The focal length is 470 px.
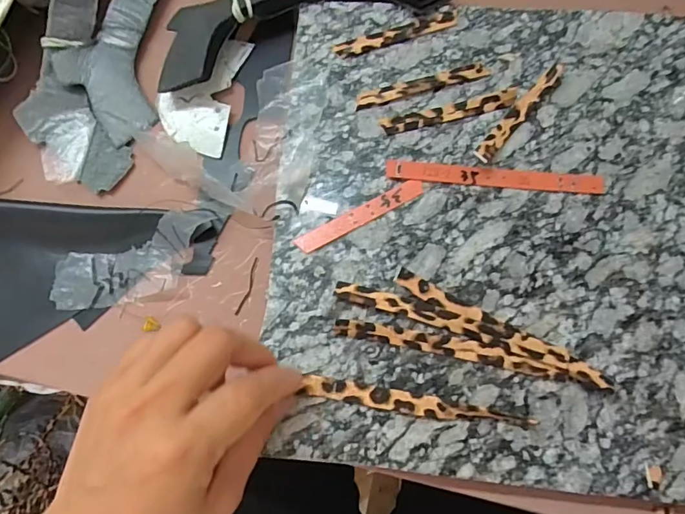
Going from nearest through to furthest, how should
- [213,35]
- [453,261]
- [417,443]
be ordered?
[417,443], [453,261], [213,35]

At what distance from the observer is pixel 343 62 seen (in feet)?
1.042

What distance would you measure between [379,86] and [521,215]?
0.409ft

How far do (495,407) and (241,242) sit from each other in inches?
7.07

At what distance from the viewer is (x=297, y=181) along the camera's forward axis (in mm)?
295

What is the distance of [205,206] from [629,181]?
0.870 ft

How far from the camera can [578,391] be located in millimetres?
259

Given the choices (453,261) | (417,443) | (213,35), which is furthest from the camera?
(213,35)

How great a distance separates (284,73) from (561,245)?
206mm

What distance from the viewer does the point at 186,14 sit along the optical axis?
0.335 metres

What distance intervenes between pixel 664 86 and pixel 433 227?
0.591 feet

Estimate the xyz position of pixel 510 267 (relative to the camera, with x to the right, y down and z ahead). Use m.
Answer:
(0.099, 0.006, 0.278)

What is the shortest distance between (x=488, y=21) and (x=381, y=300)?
0.684ft

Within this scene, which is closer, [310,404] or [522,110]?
[310,404]

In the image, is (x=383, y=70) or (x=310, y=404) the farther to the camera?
(x=383, y=70)

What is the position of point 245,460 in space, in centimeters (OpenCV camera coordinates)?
(-4.5, 9.5, 22.0)

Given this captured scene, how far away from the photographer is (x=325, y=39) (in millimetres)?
323

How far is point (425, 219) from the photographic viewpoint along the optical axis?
0.942 ft

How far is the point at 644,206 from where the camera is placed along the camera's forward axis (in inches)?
11.23

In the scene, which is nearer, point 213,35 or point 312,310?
point 312,310

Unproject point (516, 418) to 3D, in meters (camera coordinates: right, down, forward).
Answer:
(0.094, 0.087, 0.256)

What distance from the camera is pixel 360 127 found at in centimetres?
30.5

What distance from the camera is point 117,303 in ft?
0.960
